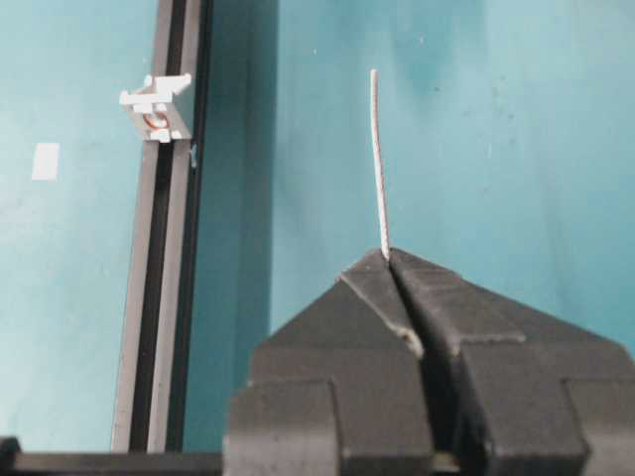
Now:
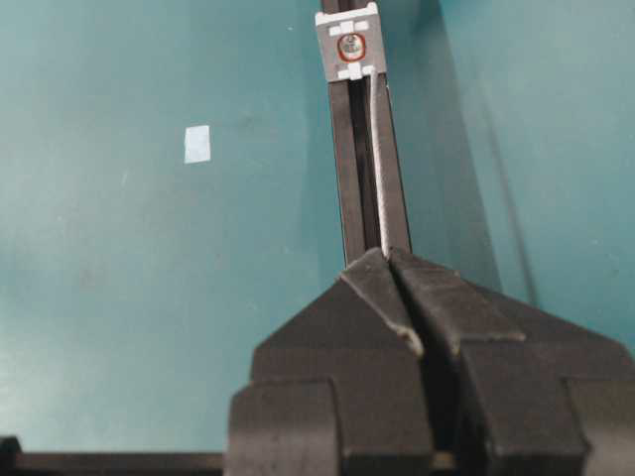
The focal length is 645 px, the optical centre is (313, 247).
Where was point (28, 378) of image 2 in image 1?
out of view
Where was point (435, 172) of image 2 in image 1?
[240, 215]
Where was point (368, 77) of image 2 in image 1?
[175, 142]
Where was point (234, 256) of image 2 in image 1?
[63, 271]
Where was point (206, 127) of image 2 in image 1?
[56, 146]
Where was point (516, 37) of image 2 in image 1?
[332, 97]
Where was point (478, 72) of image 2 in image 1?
[294, 127]
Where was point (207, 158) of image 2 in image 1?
[53, 176]
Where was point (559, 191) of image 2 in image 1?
[334, 246]
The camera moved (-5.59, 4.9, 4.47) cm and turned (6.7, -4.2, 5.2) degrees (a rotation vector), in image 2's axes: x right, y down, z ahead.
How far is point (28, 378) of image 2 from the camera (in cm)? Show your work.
Same point in image 1: out of view, so can't triangulate
Depth ≈ 23.1 cm
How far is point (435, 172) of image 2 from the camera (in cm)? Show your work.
Same point in image 1: (240, 215)
Lens distortion: small
With the camera's turn undone = (240, 215) rotated by (-6.7, 4.2, -5.2) degrees = (288, 295)
Disparity in x = 288 − 435 = -147 px
Pixels from centre = 288 − 313 = -25 px
Depth = (focal length × move right − pixels from centre × move ahead) ÷ disparity = (645 × (-5.59) − (-25) × 4.47) ÷ (-147) = (-3605.55 − (-111.75)) ÷ (-147) = -3493.8 ÷ (-147) = 23.8 cm
